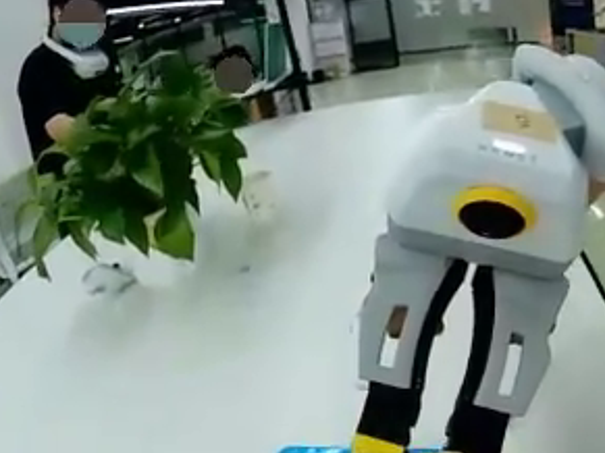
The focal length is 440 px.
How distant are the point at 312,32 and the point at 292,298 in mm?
6201

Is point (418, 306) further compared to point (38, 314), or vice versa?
point (38, 314)

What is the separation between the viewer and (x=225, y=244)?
772mm

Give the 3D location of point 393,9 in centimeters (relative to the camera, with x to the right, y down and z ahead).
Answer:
(114.9, -312.6, 563.4)

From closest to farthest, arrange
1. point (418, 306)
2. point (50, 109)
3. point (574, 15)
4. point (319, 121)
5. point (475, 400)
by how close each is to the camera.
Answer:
point (475, 400) → point (418, 306) → point (50, 109) → point (319, 121) → point (574, 15)

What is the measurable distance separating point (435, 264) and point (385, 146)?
92.2 centimetres

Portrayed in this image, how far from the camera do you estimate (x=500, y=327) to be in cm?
15.9

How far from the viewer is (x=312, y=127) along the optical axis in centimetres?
144.7

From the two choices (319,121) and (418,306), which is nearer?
(418,306)

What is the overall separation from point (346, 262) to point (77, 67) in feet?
3.92

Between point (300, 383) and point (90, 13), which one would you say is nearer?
point (300, 383)

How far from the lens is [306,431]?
36.2 centimetres

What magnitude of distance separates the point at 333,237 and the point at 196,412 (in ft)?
1.17

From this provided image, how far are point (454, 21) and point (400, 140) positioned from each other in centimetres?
540.3

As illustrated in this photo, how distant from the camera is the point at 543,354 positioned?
149mm

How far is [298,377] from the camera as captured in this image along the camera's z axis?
428 mm

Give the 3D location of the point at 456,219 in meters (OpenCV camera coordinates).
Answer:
(0.053, -0.003, 0.145)

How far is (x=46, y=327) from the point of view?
683 millimetres

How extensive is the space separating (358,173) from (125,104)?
0.52m

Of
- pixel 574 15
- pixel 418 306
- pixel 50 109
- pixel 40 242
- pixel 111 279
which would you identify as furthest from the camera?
pixel 574 15

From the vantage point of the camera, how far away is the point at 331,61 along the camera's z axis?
611.5 cm

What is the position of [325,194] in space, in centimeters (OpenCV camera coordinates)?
(4.4, -6.4, 86.6)

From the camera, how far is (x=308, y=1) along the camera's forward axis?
232.37 inches
